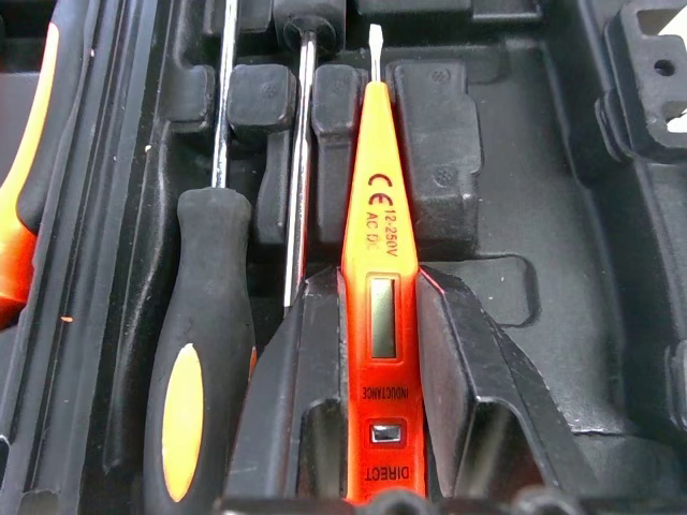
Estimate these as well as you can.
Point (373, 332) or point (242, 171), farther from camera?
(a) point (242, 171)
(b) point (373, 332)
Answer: a
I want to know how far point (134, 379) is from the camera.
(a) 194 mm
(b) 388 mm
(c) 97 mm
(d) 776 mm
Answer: c
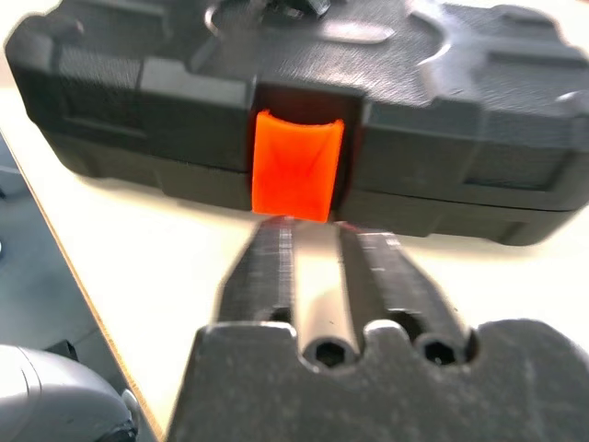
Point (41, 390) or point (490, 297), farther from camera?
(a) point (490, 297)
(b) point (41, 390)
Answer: b
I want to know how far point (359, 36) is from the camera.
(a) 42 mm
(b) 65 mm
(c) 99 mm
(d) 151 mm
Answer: d
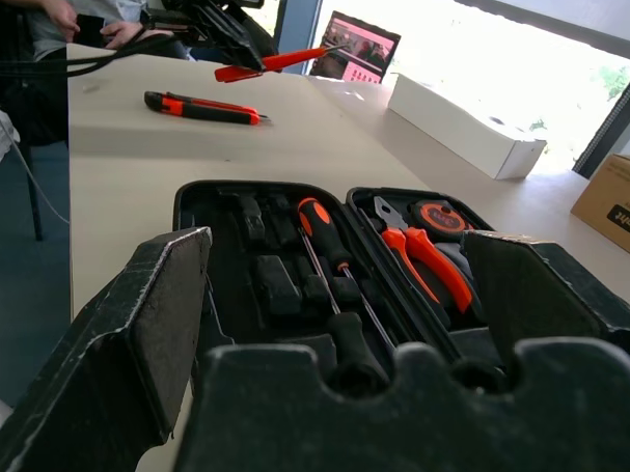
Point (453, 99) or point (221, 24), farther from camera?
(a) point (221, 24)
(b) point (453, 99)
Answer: b
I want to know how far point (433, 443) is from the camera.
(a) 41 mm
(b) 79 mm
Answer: a
